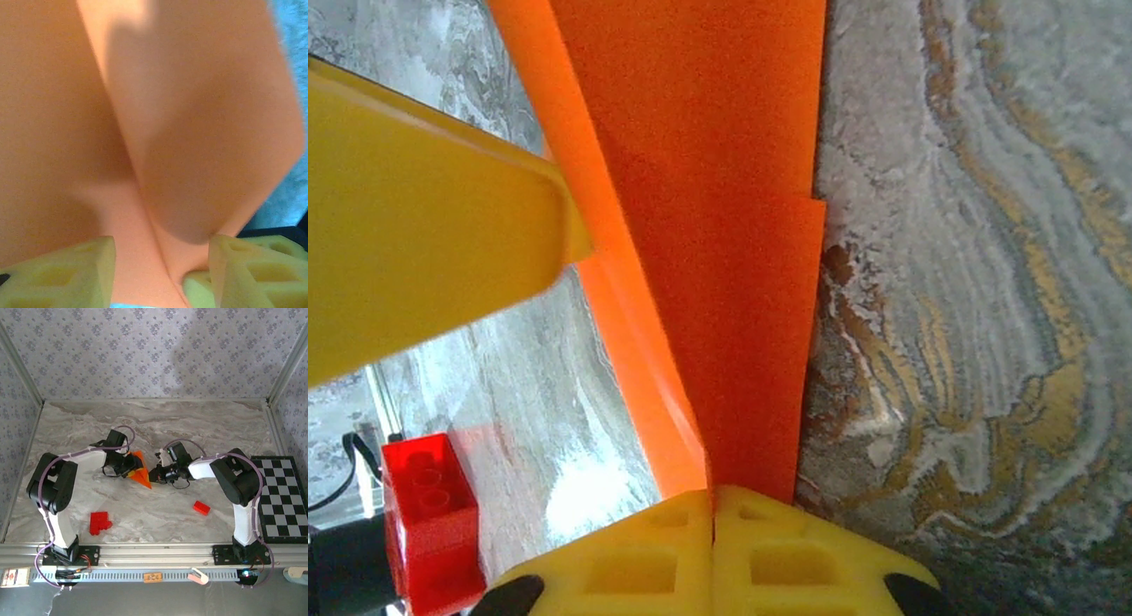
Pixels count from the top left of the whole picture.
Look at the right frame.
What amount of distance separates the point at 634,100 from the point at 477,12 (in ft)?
0.497

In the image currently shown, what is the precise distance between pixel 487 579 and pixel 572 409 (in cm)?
16.0

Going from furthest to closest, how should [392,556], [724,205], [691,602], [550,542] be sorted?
[392,556] > [550,542] > [724,205] > [691,602]

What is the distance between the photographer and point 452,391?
0.274m

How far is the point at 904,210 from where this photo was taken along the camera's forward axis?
2.69 inches

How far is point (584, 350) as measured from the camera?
0.146 meters

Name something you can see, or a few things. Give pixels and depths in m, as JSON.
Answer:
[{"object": "red block", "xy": [433, 525], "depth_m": 0.247}, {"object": "paper", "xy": [707, 183], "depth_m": 0.080}]

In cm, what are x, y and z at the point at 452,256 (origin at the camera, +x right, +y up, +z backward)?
(-3.1, 0.6, -6.3)

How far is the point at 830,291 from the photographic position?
7.9 cm

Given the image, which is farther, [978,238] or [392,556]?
[392,556]

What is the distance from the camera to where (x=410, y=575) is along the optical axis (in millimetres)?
247

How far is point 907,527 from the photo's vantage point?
72 mm

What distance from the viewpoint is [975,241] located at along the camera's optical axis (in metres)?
0.062

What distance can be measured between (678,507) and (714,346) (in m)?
0.025

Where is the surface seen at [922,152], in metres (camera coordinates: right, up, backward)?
(0.024, 0.019, -0.066)

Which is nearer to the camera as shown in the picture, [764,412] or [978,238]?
[978,238]

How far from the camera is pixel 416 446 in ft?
0.936
